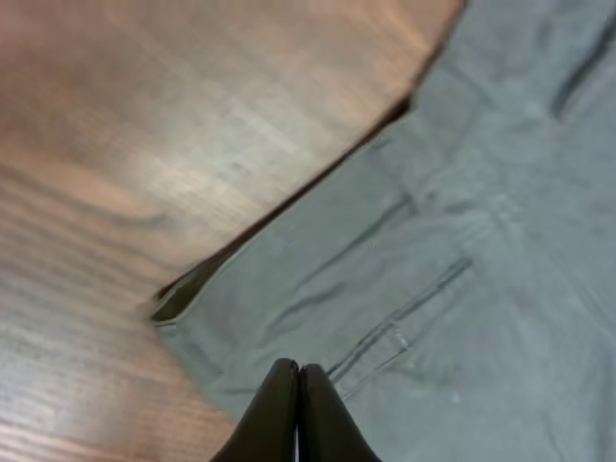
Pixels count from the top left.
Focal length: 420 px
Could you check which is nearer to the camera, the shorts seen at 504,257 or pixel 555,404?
the shorts seen at 504,257
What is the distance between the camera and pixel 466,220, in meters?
0.275 meters
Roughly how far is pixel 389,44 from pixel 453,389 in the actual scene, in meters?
0.234 meters
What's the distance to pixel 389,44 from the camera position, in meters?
0.231 meters
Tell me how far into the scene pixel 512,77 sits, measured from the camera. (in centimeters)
27.0 centimeters
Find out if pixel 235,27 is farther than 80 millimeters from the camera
yep
